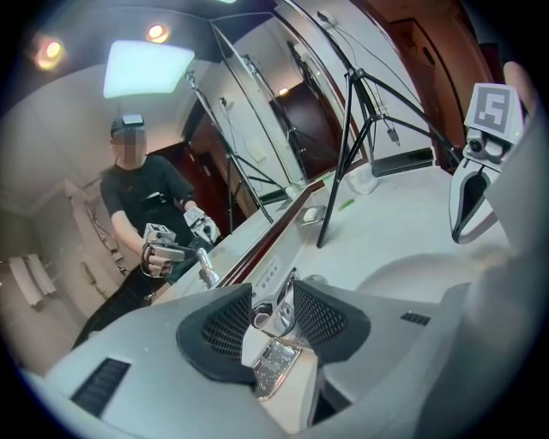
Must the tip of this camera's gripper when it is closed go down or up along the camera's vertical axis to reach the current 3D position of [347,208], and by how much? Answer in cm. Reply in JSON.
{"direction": "up", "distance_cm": 8.9}

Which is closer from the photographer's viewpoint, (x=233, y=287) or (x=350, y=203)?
(x=233, y=287)

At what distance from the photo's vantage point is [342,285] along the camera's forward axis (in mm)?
232

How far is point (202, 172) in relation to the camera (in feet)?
5.23

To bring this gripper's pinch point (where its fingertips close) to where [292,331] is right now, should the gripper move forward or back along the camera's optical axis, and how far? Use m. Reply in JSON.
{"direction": "forward", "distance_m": 0.030}

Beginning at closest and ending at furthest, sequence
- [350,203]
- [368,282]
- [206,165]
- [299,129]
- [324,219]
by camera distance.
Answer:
[368,282] → [324,219] → [350,203] → [299,129] → [206,165]

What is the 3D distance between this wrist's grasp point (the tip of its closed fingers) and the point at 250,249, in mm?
168

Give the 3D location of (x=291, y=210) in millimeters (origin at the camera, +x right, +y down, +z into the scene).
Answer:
(56, -21, 385)

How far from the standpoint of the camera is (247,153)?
865mm

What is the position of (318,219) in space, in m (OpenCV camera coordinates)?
(0.129, 0.007, 0.352)

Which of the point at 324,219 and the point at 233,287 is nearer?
the point at 233,287

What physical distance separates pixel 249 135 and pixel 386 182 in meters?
0.86

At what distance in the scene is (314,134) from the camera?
0.67m

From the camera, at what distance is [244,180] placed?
0.54 metres

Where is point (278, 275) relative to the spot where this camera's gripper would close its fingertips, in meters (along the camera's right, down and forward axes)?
(0.006, 0.094, 0.200)

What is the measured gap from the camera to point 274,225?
0.33 meters

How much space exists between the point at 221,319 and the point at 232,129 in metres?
1.06

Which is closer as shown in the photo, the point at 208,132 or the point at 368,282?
the point at 368,282

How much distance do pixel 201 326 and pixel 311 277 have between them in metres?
0.28

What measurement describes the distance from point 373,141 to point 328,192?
0.28m

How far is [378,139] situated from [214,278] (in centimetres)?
87.4

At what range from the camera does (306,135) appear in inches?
26.73

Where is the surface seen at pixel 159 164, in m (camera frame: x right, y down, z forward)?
(-0.729, -0.346, 0.644)

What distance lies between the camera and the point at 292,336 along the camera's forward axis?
5.36 inches

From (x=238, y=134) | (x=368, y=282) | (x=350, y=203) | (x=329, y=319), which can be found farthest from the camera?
(x=238, y=134)

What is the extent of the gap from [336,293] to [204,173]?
1.95 meters

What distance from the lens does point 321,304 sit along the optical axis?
7.9cm
